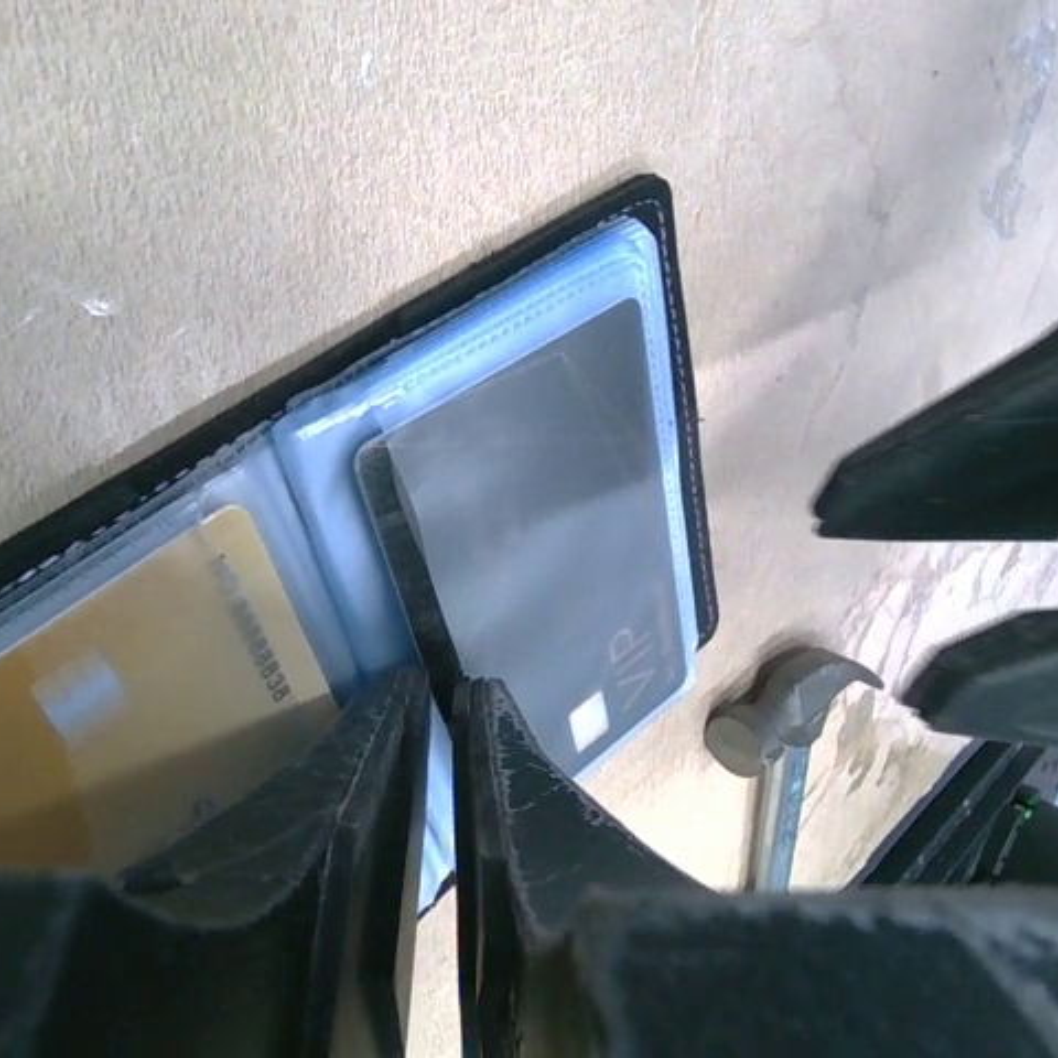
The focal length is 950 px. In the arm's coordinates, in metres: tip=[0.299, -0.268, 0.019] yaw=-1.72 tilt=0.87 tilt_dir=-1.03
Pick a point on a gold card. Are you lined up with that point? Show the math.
Gold card: pixel (148, 706)
Going straight down, the gripper lands at: (399, 669)
Error right in the image ~ -0.045 m
Error up in the image ~ 0.012 m, after correcting for the viewing angle (in raw pixels, the point is below the landing spot)
Image right, in the arm's axes = (cos(yaw), sin(yaw)) = (cos(-1.72), sin(-1.72)) = (-0.149, -0.989)
Image up, in the arm's axes = (-sin(yaw), cos(yaw)) = (0.989, -0.149)
Move = error right * image right + error up * image up = -0.045 * (-0.149, -0.989) + 0.012 * (0.989, -0.149) = (0.019, 0.043) m
New position = tip + move = (0.299, -0.268) + (0.019, 0.043) = (0.318, -0.225) m
Length of the move = sqrt(0.019**2 + 0.043**2) = 0.047 m
Lined up (within 0.02 m)? 0.047 >= 0.02, so no
